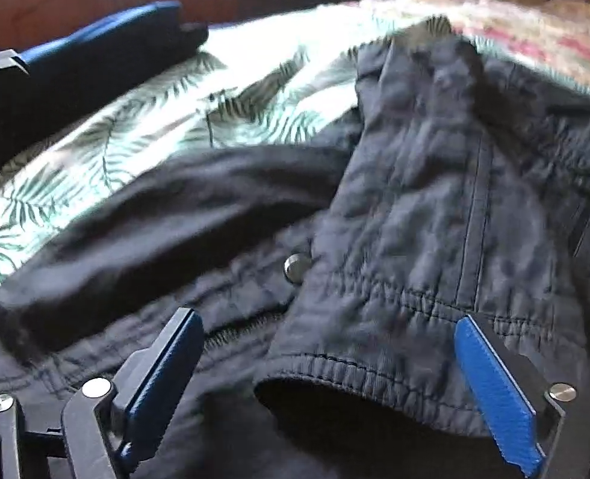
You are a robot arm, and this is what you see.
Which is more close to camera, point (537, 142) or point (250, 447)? Point (250, 447)
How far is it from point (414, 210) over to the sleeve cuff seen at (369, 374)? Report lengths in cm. 8.8 cm
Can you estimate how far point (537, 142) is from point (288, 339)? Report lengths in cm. 28.8 cm
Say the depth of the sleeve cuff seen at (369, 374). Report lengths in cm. 10.4 cm
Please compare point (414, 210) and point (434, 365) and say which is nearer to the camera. Point (434, 365)
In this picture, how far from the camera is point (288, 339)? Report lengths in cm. 11.7 cm
